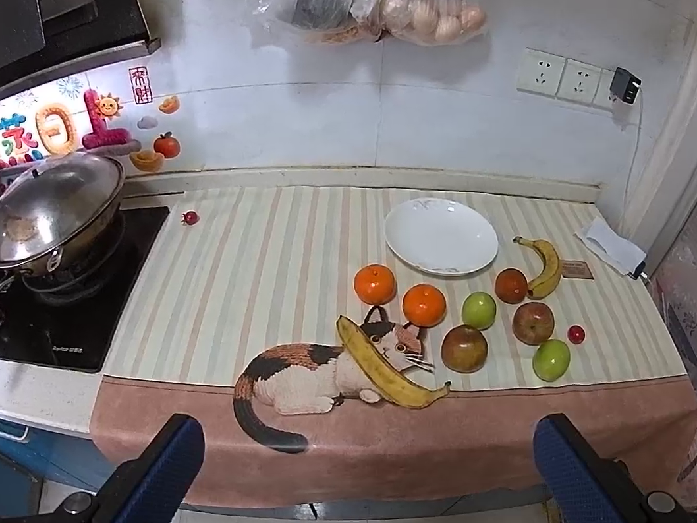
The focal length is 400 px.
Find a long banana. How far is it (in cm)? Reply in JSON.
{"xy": [391, 384], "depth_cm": 50.4}
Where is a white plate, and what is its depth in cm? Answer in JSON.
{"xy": [439, 235], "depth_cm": 73.5}
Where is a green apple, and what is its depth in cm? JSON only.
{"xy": [479, 307], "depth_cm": 57.5}
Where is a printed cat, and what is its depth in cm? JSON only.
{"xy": [292, 378], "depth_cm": 53.6}
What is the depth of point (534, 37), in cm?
57.9
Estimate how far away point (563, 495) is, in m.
0.089
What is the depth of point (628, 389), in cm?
54.0
